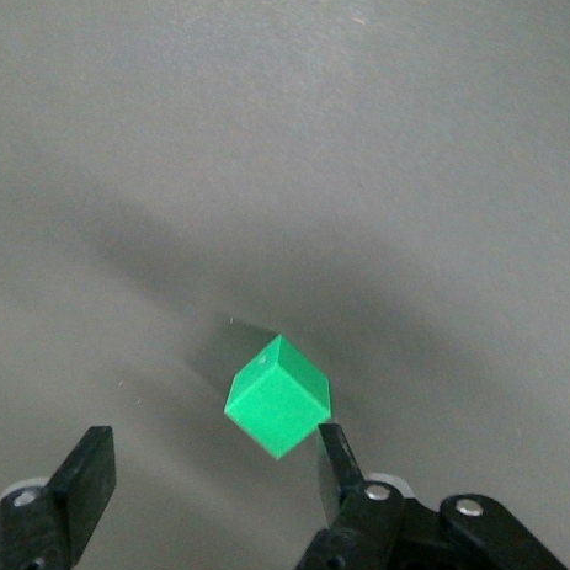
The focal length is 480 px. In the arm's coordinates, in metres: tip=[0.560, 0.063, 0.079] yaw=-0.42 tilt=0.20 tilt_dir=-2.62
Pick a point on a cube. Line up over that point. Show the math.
Cube: pixel (276, 395)
Where the gripper would land: (238, 391)
Gap right in the image ~ 0.017 m
Gap up in the image ~ 0.000 m
Image right, in the arm's axes = (cos(yaw), sin(yaw)) = (cos(-0.42), sin(-0.42)) = (0.913, -0.408)
Image up, in the arm's axes = (-sin(yaw), cos(yaw)) = (0.408, 0.913)
Move = gap right * image right + gap up * image up = 0.017 * (0.913, -0.408) + 0.000 * (0.408, 0.913) = (0.016, -0.007) m
Goal = tip + move = (0.560, 0.063) + (0.016, -0.007) = (0.576, 0.056) m
Distance to move = sqrt(0.016**2 + (-0.007)**2) = 0.017 m
Lined up before moving (within 0.02 m)? 0.017 < 0.02, so yes
